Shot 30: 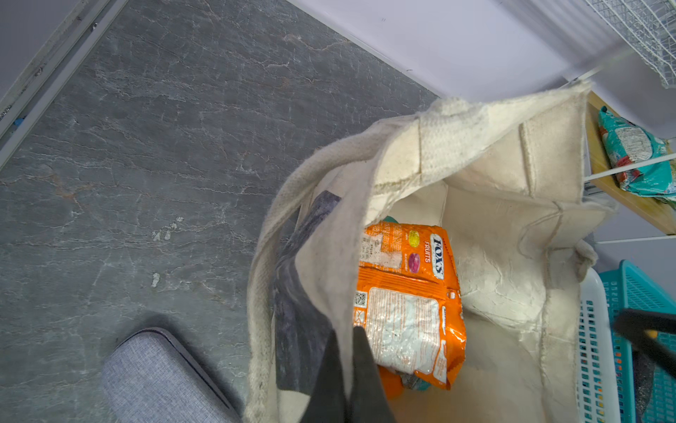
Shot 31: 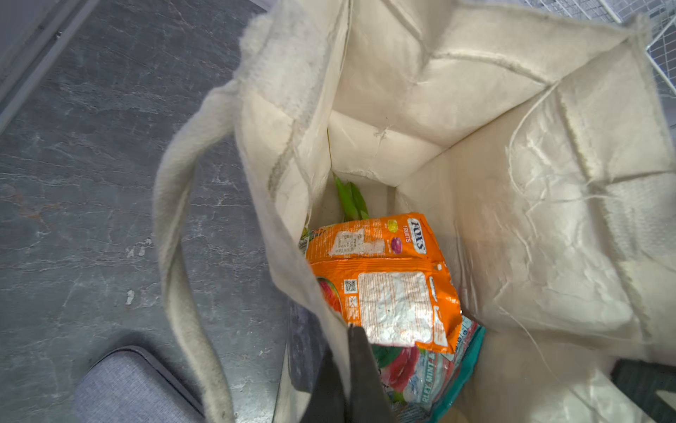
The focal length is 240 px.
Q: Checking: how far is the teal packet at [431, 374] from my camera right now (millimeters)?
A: 204 mm.
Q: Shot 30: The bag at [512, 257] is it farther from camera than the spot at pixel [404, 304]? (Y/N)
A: Y.
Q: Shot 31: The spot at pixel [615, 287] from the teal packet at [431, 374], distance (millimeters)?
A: 138 mm.
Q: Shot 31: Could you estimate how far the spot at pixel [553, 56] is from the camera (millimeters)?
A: 101 mm.
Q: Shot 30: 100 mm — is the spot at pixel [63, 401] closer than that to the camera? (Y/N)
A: N.
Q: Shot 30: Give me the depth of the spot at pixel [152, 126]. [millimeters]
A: 304 mm.
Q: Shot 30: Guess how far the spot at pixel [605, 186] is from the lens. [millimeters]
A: 401 mm.
